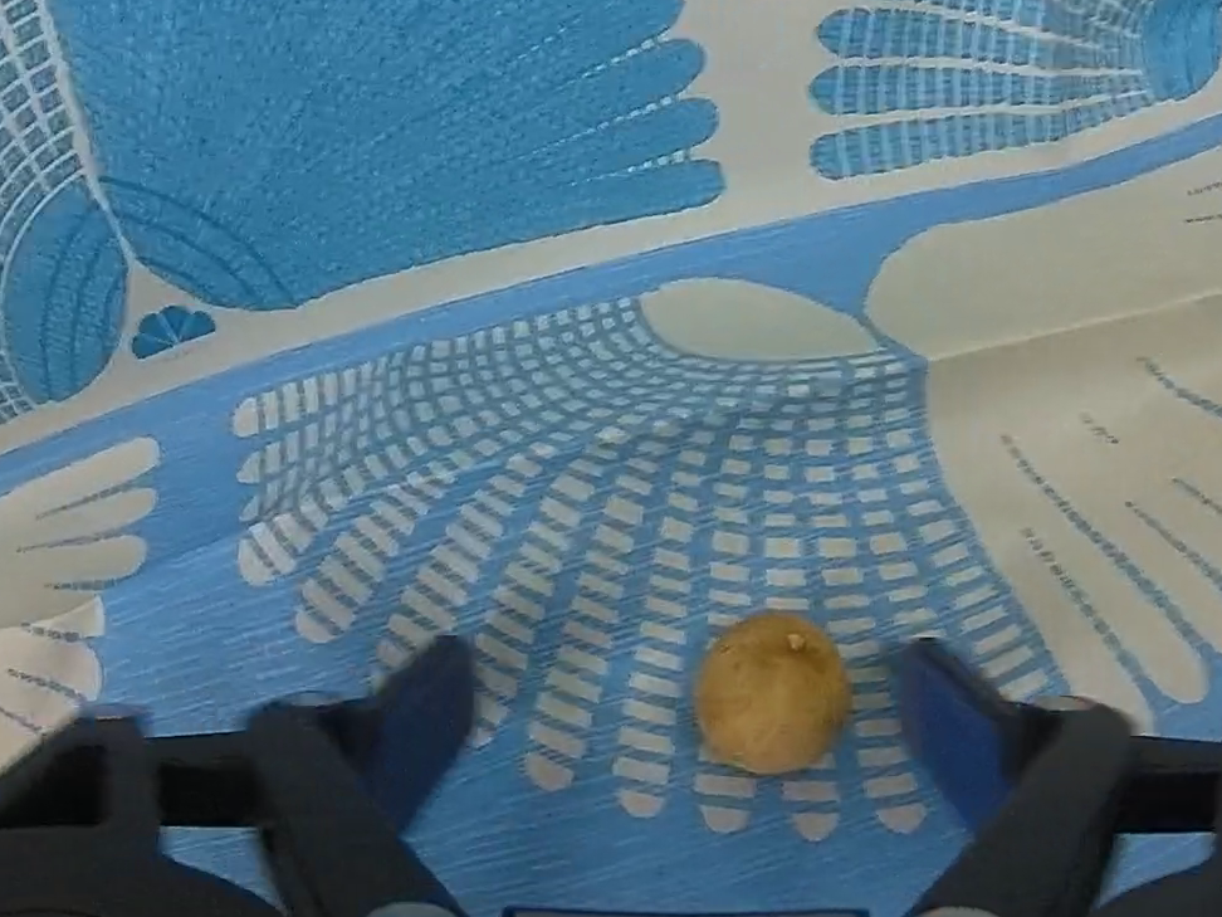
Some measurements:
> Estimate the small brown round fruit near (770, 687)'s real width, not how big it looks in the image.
0.024 m.
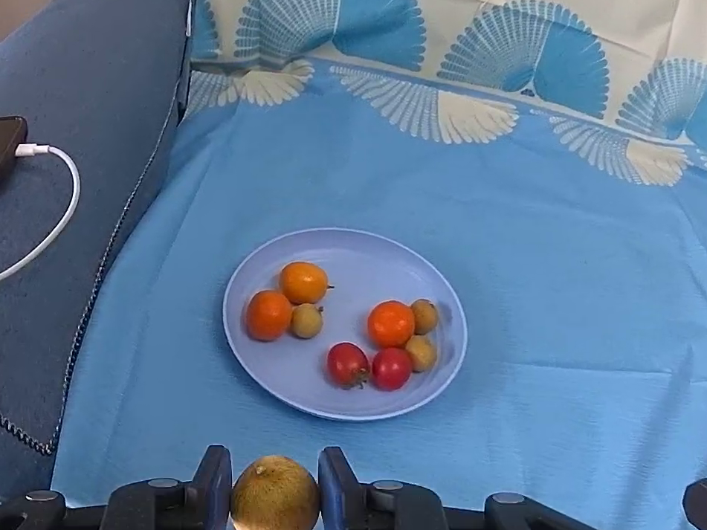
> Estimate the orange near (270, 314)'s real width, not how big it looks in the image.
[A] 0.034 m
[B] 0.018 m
A
